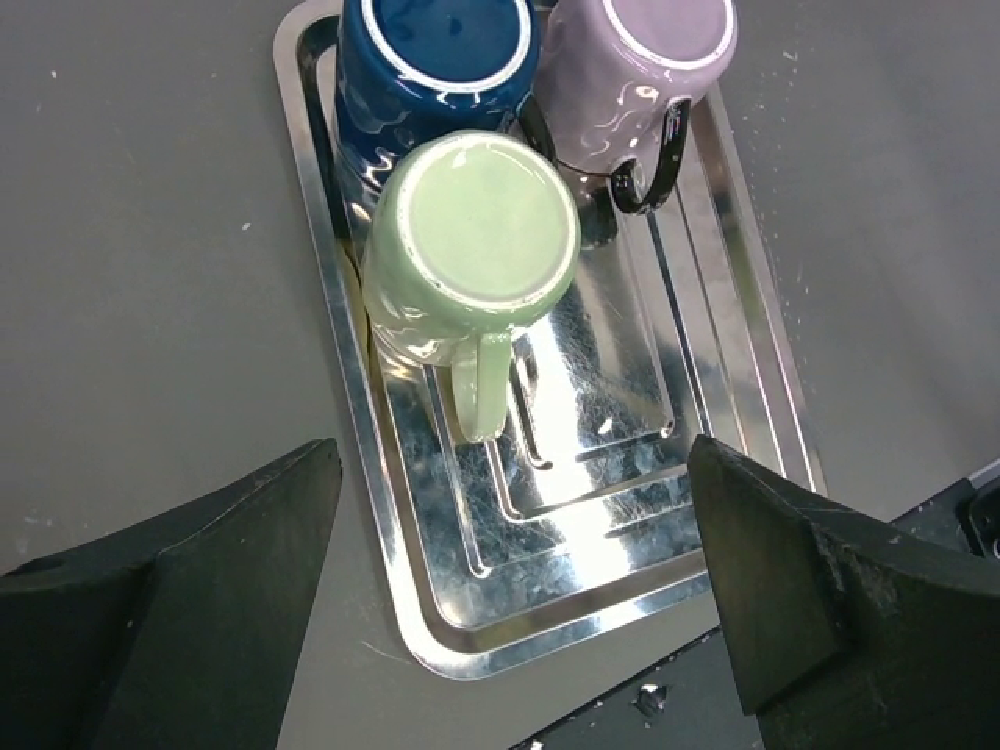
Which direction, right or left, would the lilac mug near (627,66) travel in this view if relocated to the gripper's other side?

Left

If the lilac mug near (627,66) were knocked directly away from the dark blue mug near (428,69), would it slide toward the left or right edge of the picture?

Right

